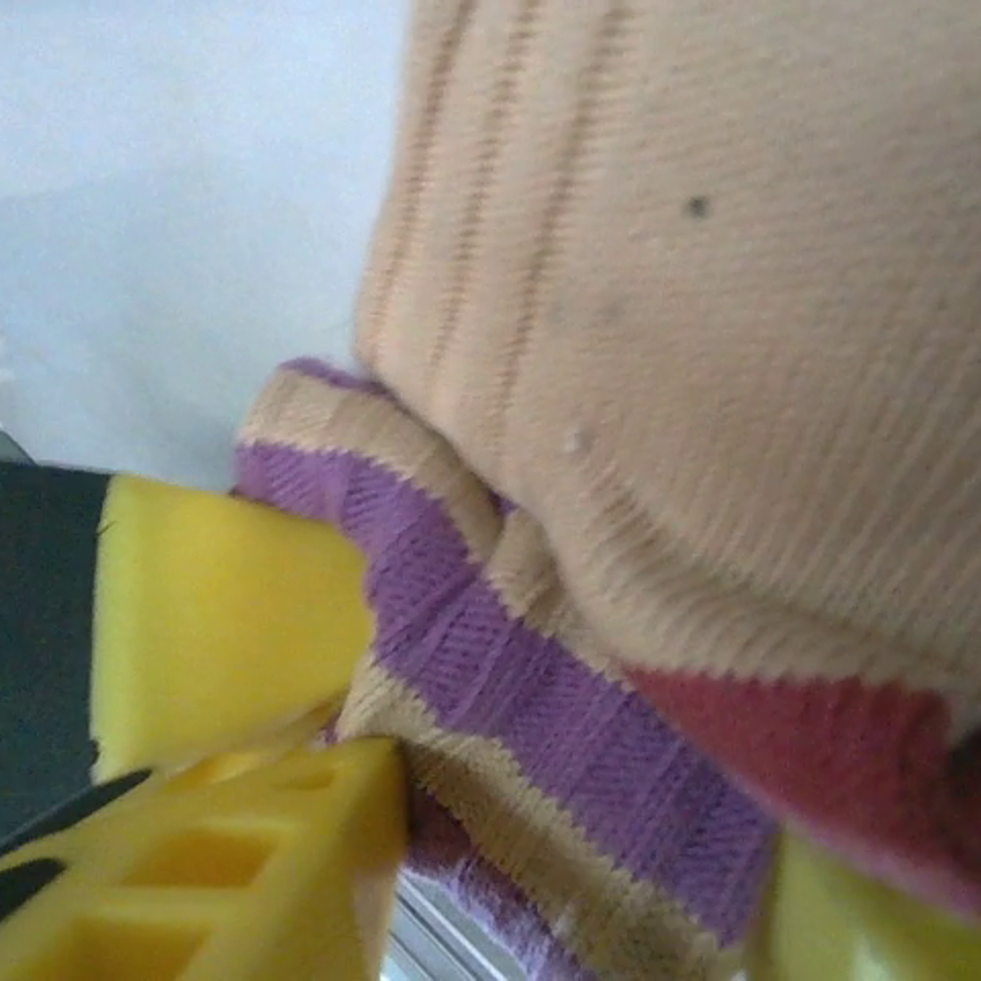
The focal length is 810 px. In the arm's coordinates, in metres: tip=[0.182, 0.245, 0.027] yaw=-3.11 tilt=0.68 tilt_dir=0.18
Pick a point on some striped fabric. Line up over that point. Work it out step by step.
Striped fabric: pixel (579, 716)
Where the gripper would land: (565, 777)
Error right in the picture ≈ 0.002 m
Error up in the picture ≈ 0.013 m
Picture right, in the arm's axes = (cos(yaw), sin(yaw)) = (cos(-3.11), sin(-3.11)) = (-1.000, -0.032)
Picture up, in the arm's axes = (-sin(yaw), cos(yaw)) = (0.032, -1.000)
Move = error right × picture right + error up × picture up = 0.002 × (-1.000, -0.032) + 0.013 × (0.032, -1.000) = (-0.002, -0.013) m
New position = tip + move = (0.182, 0.245) + (-0.002, -0.013) = (0.180, 0.232) m
Length of the move = √((-0.002)² + (-0.013)²) = 0.013 m
Lined up already (within 0.02 m)? 0.013 < 0.02, so yes
